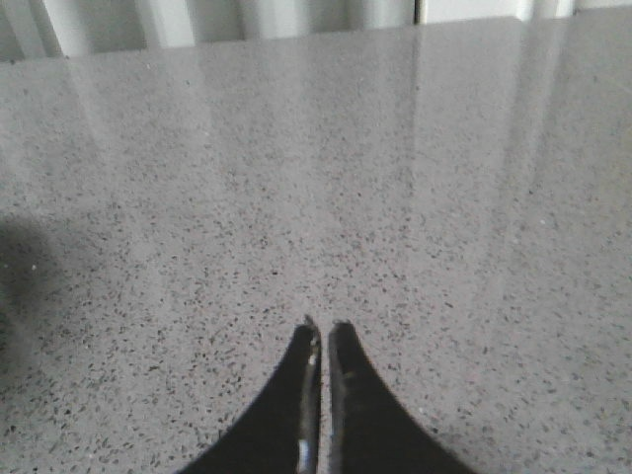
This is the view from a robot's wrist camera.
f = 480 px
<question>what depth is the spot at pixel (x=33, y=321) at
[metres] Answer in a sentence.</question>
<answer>The camera is 0.241 meters from the spot at pixel (x=33, y=321).</answer>
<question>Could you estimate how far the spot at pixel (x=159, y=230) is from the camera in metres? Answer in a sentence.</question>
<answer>That's 0.294 meters.</answer>
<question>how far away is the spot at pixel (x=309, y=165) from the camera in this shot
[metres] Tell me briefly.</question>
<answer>0.345 meters from the camera.</answer>
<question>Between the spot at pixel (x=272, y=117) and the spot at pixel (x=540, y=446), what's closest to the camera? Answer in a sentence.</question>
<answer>The closer one is the spot at pixel (x=540, y=446).</answer>
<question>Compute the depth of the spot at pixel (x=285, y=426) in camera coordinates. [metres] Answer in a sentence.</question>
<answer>The camera is 0.074 meters from the spot at pixel (x=285, y=426).</answer>
